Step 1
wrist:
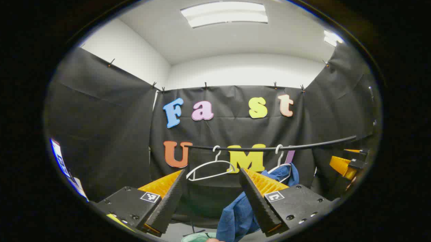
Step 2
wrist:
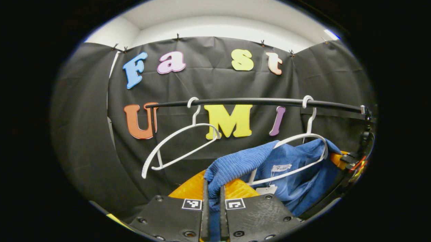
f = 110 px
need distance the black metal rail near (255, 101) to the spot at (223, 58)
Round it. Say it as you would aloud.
sixty-two centimetres
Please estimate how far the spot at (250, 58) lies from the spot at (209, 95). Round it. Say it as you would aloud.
forty-six centimetres
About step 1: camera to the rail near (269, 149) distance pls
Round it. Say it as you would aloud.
thirty-three centimetres
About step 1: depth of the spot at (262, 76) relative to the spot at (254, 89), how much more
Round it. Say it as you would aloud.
forty-two centimetres
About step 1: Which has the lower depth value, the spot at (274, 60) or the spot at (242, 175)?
the spot at (242, 175)
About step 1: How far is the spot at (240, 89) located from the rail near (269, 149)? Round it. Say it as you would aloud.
eighty-one centimetres
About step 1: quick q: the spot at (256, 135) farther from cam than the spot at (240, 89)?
nope
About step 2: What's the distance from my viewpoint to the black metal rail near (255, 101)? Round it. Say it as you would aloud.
twenty-one centimetres
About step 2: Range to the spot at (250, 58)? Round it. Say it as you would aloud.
sixty-six centimetres
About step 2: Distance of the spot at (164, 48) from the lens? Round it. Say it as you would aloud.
fifty-six centimetres
